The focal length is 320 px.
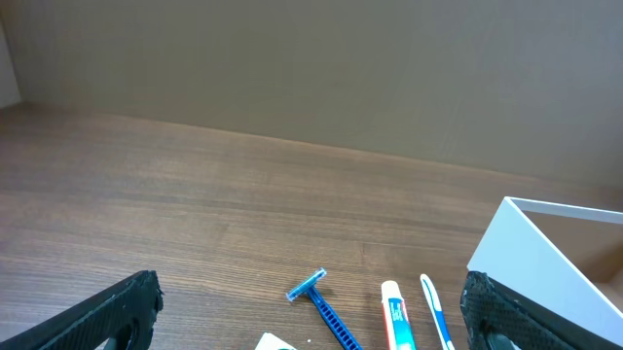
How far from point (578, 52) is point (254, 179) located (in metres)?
0.587

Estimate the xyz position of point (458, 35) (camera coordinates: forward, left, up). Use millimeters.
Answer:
(527, -244, 236)

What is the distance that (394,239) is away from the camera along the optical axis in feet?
1.323

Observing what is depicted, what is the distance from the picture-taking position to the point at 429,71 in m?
0.558

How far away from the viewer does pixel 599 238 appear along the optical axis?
352mm

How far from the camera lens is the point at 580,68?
548 mm

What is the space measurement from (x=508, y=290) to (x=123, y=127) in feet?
2.069

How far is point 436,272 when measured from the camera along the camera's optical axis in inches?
14.21

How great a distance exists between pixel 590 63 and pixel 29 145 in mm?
921

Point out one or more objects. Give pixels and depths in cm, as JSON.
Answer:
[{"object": "razor", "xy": [321, 306], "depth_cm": 28.9}]

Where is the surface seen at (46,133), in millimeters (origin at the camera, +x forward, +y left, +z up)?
(502, 428, 67)

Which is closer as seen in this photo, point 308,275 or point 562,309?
point 562,309

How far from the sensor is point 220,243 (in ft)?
1.143

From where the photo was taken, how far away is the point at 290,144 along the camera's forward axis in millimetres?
609

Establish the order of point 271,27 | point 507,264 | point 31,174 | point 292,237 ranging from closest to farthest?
point 507,264
point 292,237
point 31,174
point 271,27

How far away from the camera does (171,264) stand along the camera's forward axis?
1.024 feet

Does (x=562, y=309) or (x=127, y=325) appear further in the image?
(x=562, y=309)

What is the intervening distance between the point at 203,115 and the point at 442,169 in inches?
18.73
